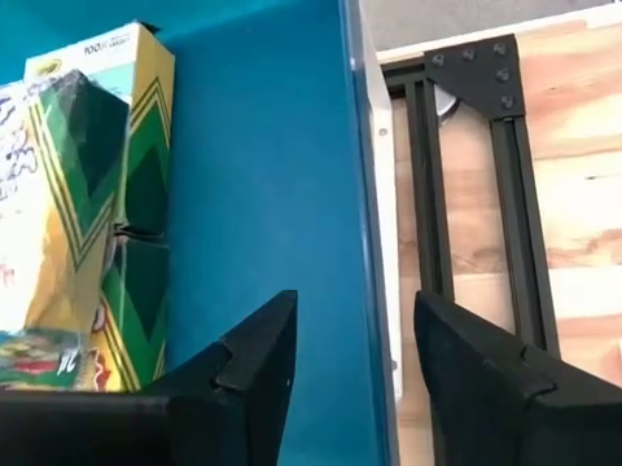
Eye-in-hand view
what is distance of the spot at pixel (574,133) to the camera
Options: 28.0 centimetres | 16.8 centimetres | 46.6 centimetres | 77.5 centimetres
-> 28.0 centimetres
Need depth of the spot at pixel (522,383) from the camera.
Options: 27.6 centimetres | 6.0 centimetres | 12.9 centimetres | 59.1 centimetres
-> 6.0 centimetres
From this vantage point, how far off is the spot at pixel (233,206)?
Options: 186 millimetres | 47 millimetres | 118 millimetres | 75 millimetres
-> 186 millimetres
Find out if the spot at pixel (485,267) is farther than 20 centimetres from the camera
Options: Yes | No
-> Yes
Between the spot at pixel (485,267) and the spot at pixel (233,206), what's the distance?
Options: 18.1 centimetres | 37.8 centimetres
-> 18.1 centimetres
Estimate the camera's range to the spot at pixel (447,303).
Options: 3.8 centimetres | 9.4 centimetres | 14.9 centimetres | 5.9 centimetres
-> 9.4 centimetres
